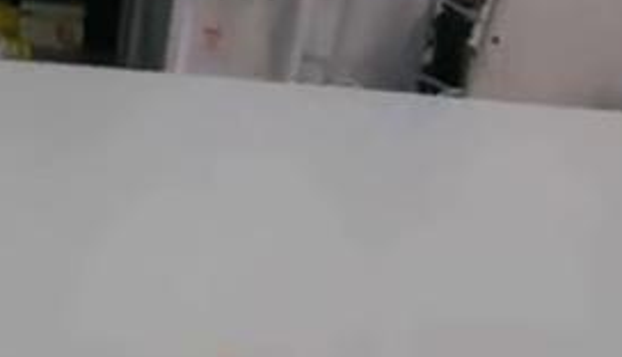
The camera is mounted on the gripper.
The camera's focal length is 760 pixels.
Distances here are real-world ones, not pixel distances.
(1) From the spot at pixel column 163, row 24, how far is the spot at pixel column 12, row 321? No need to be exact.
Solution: Close to 132 cm.
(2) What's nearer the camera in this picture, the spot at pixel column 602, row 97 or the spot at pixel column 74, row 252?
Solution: Closer: the spot at pixel column 74, row 252
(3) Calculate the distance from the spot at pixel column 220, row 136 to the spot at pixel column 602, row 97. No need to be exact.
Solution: I get 208 cm.
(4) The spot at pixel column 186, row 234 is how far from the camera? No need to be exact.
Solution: The depth is 39 cm.
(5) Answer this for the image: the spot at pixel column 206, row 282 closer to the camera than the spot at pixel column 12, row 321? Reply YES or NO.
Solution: NO.
